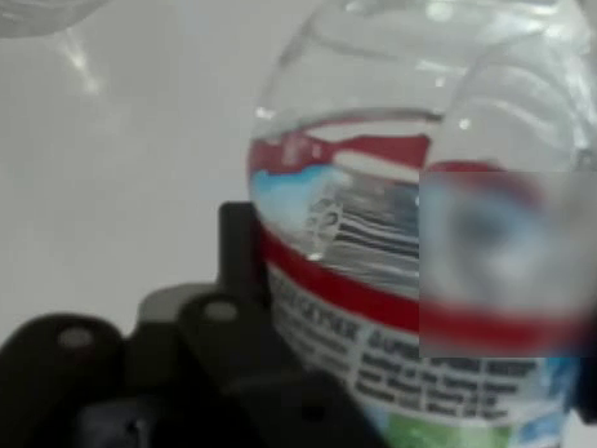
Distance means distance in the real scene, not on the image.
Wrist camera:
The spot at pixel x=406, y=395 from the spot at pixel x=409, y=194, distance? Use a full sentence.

The distance of the spot at pixel x=406, y=395 from the spot at pixel x=409, y=194 is about 2.9cm.

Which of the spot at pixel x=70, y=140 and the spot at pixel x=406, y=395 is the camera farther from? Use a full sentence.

When the spot at pixel x=70, y=140 and the spot at pixel x=406, y=395 are compared by camera distance, the farther is the spot at pixel x=70, y=140.

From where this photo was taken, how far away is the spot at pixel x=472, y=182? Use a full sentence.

The spot at pixel x=472, y=182 sits 13.8cm from the camera.

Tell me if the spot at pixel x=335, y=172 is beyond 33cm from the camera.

No

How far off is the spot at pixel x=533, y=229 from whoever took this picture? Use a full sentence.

From where the picture was taken, the spot at pixel x=533, y=229 is about 13.7cm away.

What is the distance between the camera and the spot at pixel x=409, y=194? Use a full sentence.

In this image, the depth of the spot at pixel x=409, y=194 is roughly 13.9cm.

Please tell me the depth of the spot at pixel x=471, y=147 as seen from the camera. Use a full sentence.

From the viewpoint of this photo, the spot at pixel x=471, y=147 is 13.9cm away.

